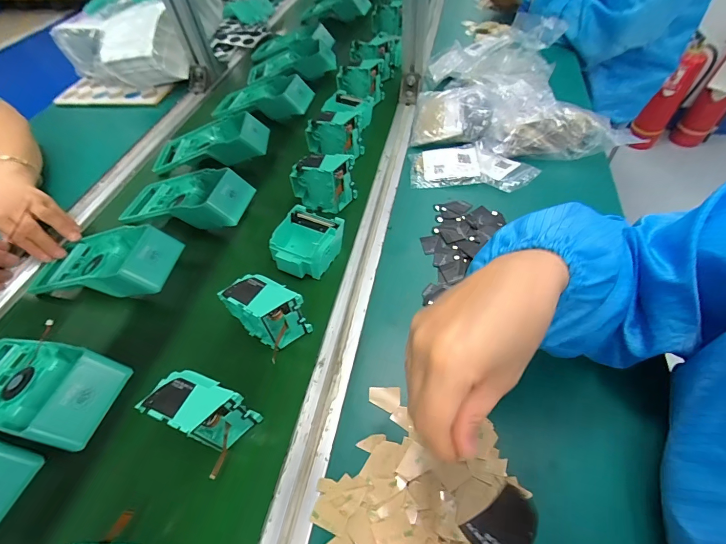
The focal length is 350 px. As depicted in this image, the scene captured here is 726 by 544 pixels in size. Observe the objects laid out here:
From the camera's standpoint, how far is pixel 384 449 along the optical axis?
0.311 metres

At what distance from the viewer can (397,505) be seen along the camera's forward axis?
284 millimetres

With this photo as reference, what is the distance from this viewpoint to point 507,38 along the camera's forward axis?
2.185ft

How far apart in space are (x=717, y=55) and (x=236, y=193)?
1966 mm

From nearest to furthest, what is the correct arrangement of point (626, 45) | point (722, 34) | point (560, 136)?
point (560, 136)
point (626, 45)
point (722, 34)

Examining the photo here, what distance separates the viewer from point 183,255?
477 millimetres

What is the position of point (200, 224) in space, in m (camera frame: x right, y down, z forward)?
(-0.222, -0.064, 0.484)

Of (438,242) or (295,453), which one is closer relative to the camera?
(295,453)

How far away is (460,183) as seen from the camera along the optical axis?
1.683 ft

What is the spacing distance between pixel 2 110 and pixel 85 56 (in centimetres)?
23.8

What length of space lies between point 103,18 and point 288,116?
0.455 metres

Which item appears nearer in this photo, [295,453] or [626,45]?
[295,453]

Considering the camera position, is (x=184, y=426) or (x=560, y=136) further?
(x=560, y=136)

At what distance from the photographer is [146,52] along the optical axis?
26.31 inches

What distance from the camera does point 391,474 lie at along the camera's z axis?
0.979ft

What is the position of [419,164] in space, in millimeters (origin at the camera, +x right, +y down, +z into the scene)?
(86, -163, 536)

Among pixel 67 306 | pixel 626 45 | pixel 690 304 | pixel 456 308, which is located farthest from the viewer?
pixel 626 45

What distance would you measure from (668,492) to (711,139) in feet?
6.938

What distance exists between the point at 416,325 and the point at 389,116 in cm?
62.1

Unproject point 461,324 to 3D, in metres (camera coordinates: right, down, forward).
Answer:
(0.052, 0.028, 0.189)

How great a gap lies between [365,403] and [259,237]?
0.291 metres

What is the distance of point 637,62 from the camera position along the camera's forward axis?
82.7cm

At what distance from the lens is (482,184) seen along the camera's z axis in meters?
0.510
